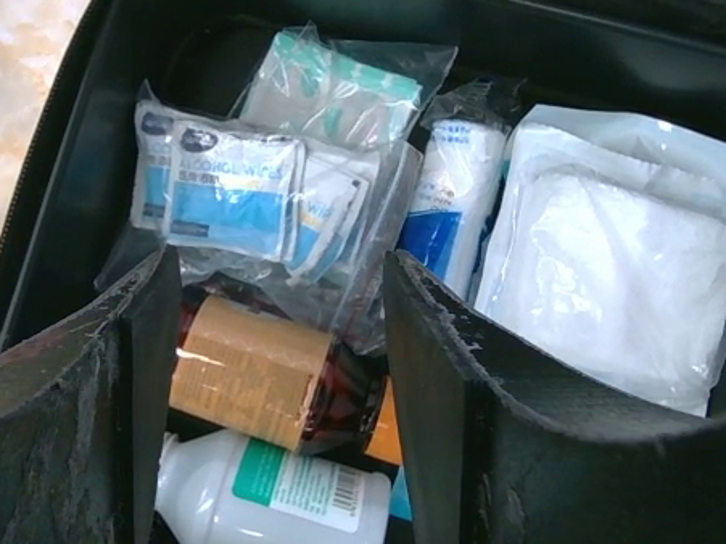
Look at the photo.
Q: Of the brown bottle at pixel column 272, row 382 and the gauze roll at pixel column 462, row 161, which would the gripper's fingertips have to travel a shorter distance to reach?
A: brown bottle
Q: Based on the image, should the gripper go right or left to steer clear of the white bottle at pixel column 250, row 496?
A: right
Q: To bring the orange cap at pixel column 382, row 448 to the white bottle at pixel column 250, row 496, is the motion to the right or to the left in the image?
A: left
Q: With the gauze roll at pixel column 462, row 161 as the fixed target, is the orange cap at pixel column 382, row 448 moved down or up in the image?
A: up
